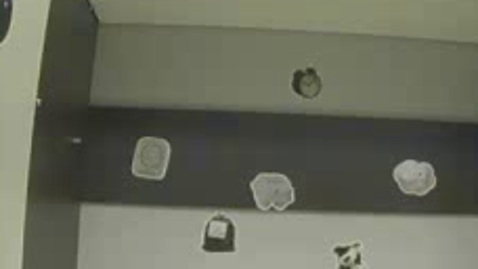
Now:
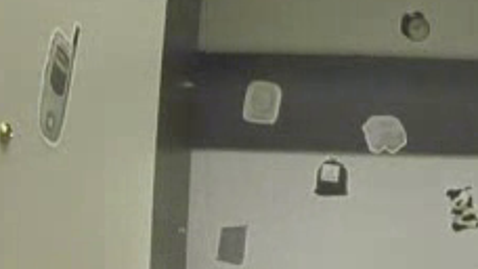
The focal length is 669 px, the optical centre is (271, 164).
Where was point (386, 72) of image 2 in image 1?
[277, 128]
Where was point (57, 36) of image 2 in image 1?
out of view
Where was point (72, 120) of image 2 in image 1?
out of view
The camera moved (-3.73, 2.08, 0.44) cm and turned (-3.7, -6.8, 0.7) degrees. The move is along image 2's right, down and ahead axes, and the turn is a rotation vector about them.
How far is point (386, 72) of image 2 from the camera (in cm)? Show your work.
In image 1: (277, 128)
Lens distortion: too large to triangulate
Estimated depth ≈ 73.8 cm
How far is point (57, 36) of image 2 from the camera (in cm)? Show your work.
In image 1: out of view, so can't triangulate
Estimated depth ≈ 27.8 cm
